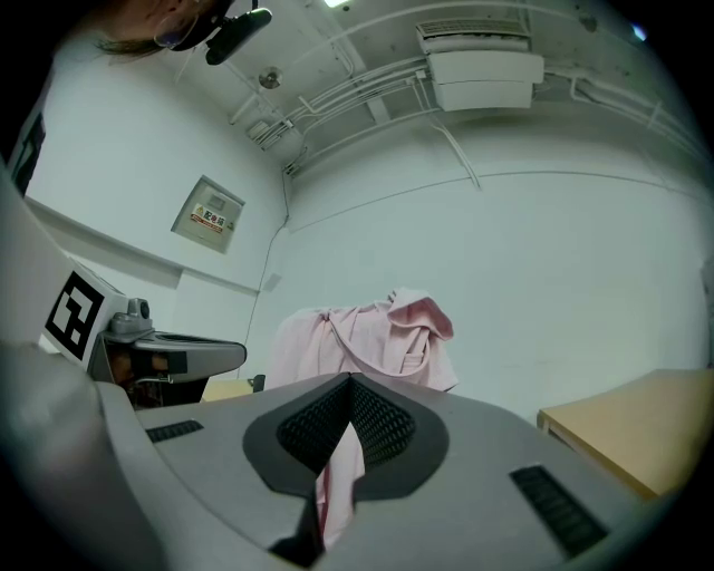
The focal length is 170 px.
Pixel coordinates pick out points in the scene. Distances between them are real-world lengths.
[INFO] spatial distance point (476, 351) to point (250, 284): 180 cm.
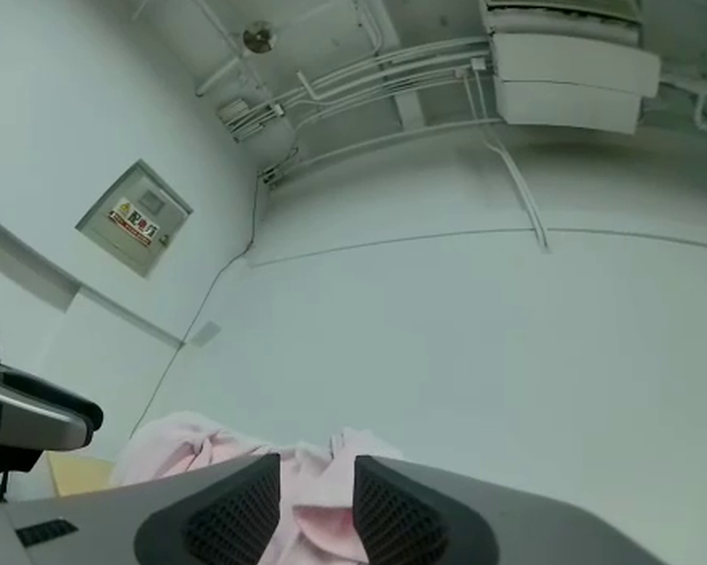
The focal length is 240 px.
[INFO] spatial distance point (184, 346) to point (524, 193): 220 cm.
